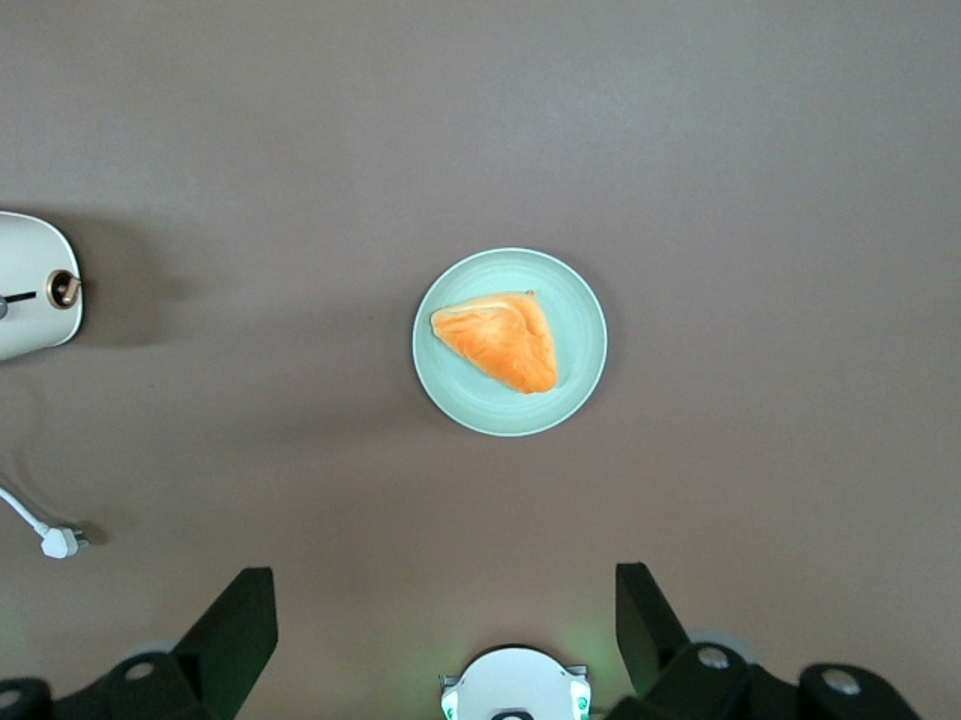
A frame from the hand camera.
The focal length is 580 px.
Please work out how wide the green plate at 512,414 is. (in centimeters) A rough figure will do.
20 centimeters
Need depth of the toaster button at 63,290 from the camera. (in centimeters) A rough figure will do.
56 centimeters
Can you estimate how far the green plate at 512,414 is from the toaster button at 63,290, in centimeters? A rough figure will do.
46 centimeters
